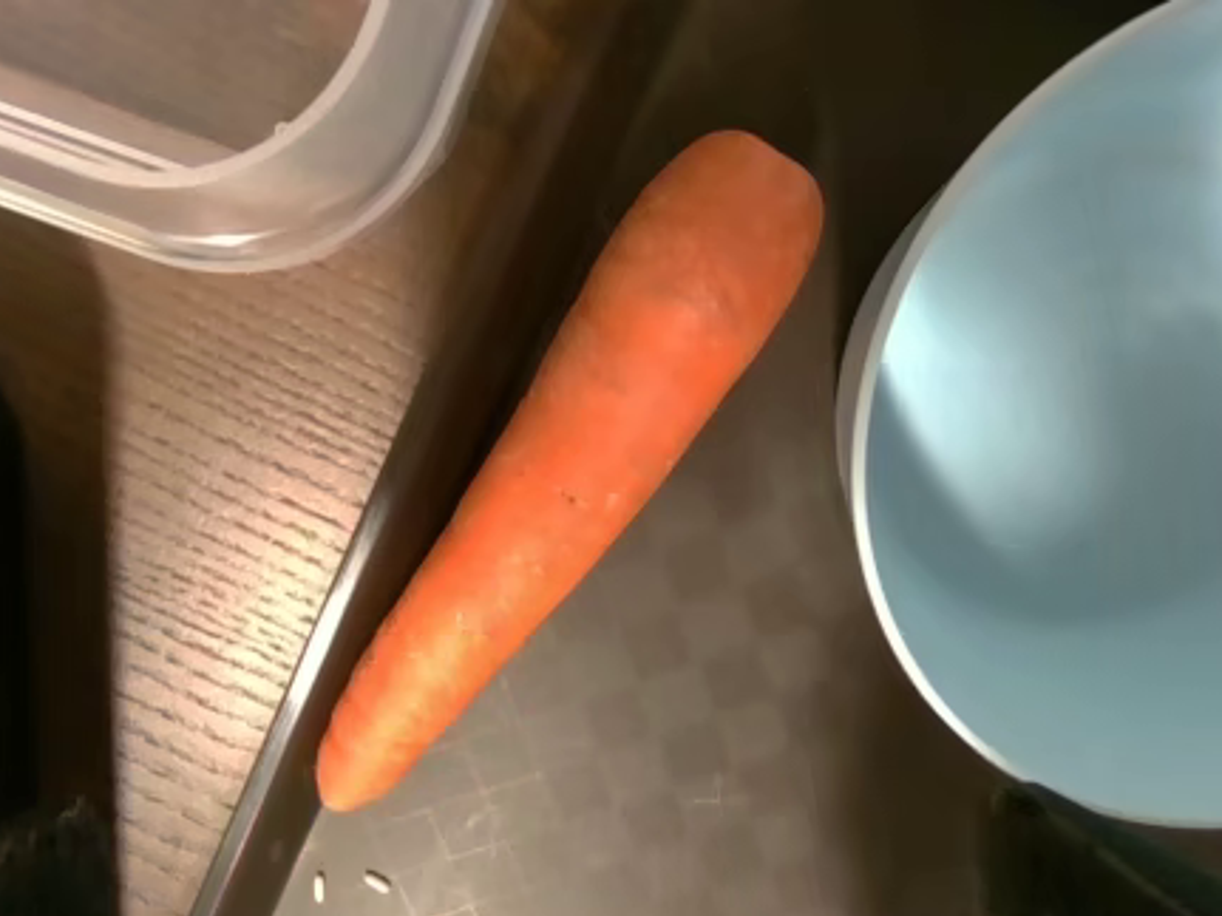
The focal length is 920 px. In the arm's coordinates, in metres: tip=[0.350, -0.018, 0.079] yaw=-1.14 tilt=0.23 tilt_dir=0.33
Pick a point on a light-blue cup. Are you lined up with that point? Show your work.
Light-blue cup: pixel (1144, 381)
Where the gripper would land: (527, 625)
Offset right in the image: about 0.114 m
Offset up in the image: about 0.041 m
Image right, in the arm's axes = (cos(yaw), sin(yaw)) = (cos(-1.14), sin(-1.14)) = (0.418, -0.909)
Image up, in the arm's axes = (-sin(yaw), cos(yaw)) = (0.909, 0.418)
Move = offset right * image right + offset up * image up = 0.114 * (0.418, -0.909) + 0.041 * (0.909, 0.418) = (0.085, -0.086) m
Goal = tip + move = (0.350, -0.018) + (0.085, -0.086) = (0.435, -0.104) m
Length of the move = sqrt(0.085^2 + (-0.086)^2) = 0.121 m
Lined up (within 0.02 m)? 0.121 >= 0.02, so no
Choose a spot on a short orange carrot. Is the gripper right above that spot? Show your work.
Short orange carrot: pixel (684, 299)
Where the gripper would land: (527, 625)
Offset right in the image: about 0.023 m
Offset up in the image: about 0.054 m
Image right, in the arm's axes = (cos(yaw), sin(yaw)) = (cos(-1.14), sin(-1.14)) = (0.418, -0.909)
Image up, in the arm's axes = (-sin(yaw), cos(yaw)) = (0.909, 0.418)
Move = offset right * image right + offset up * image up = 0.023 * (0.418, -0.909) + 0.054 * (0.909, 0.418) = (0.059, 0.002) m
Goal = tip + move = (0.350, -0.018) + (0.059, 0.002) = (0.409, -0.016) m
Length of the move = sqrt(0.059^2 + 0.002^2) = 0.059 m
Lined up (within 0.02 m)? 0.059 >= 0.02, so no
